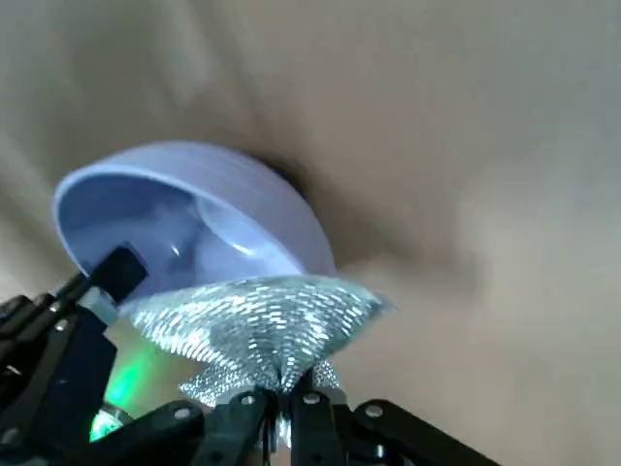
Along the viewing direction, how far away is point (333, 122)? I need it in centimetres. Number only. 15.4
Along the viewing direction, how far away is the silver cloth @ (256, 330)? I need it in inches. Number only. 4.7
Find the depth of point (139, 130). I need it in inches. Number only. 7.6
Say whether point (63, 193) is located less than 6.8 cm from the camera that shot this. no
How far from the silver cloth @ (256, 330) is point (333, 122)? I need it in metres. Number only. 0.088
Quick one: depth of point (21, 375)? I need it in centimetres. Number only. 15.3
